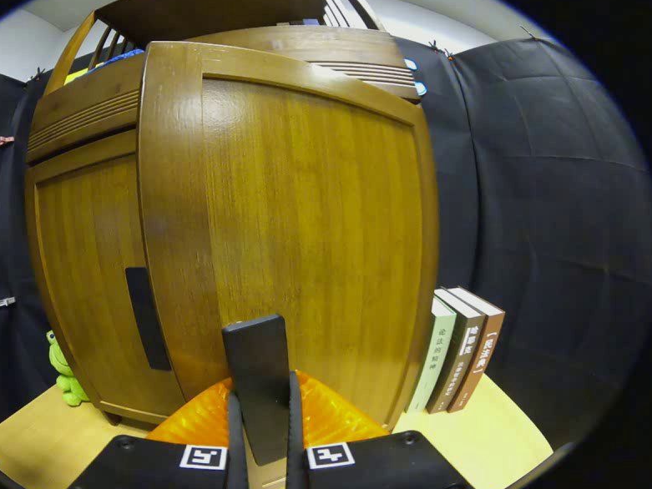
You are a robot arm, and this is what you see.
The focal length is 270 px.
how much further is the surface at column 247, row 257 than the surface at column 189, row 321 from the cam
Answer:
It's 21 millimeters deeper.
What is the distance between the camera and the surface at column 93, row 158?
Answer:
That's 213 millimeters.
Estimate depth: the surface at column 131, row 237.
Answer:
Somewhere near 241 millimeters.
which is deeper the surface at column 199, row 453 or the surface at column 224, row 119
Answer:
The surface at column 224, row 119.
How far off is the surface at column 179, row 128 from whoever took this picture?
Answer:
The camera is 104 millimeters from the surface at column 179, row 128.
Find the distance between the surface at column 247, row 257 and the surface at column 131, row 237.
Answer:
Roughly 202 millimeters.
